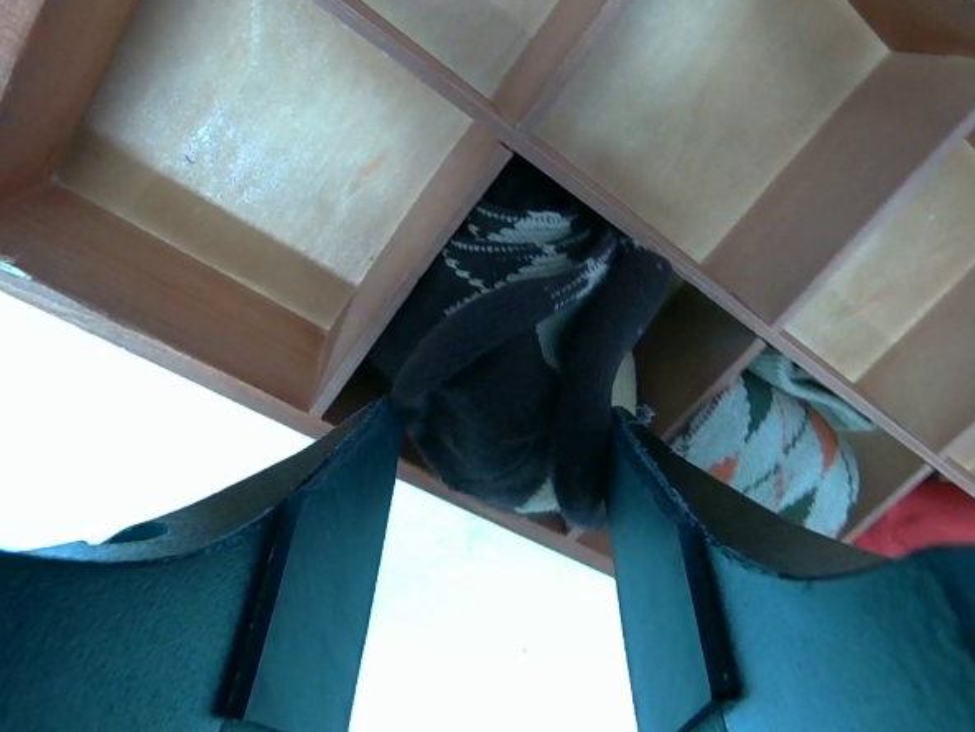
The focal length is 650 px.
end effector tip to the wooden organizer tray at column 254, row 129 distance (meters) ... 0.102
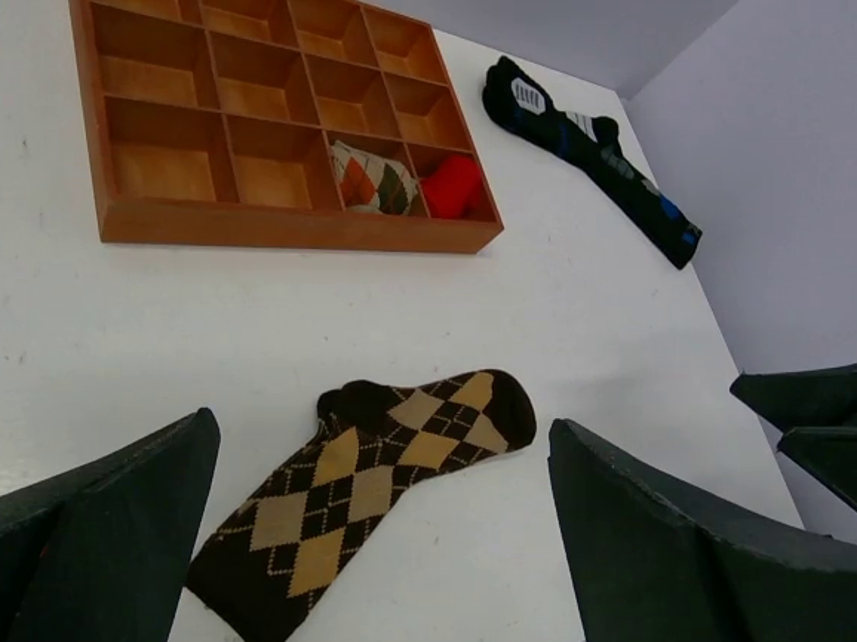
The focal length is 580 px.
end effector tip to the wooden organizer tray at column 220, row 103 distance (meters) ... 0.390
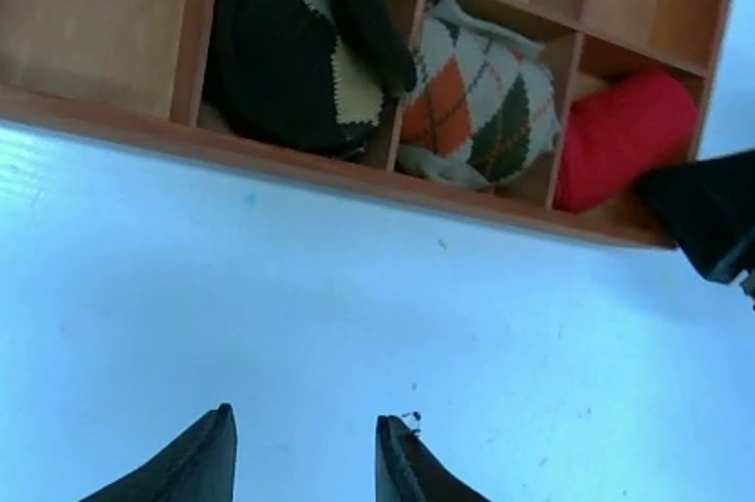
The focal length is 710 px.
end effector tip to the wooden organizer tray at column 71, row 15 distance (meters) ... 0.222
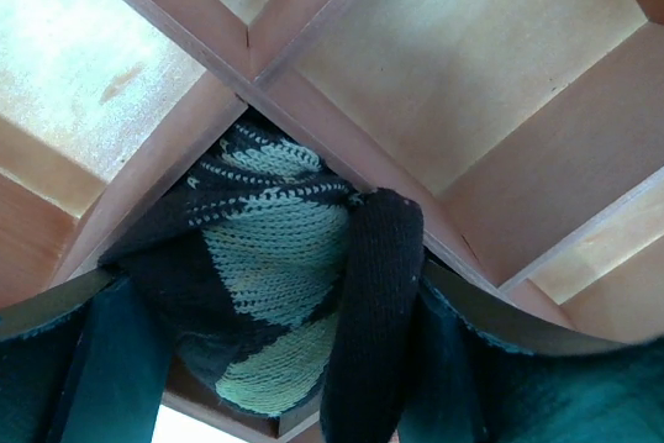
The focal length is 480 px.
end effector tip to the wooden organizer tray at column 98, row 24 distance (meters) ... 0.079
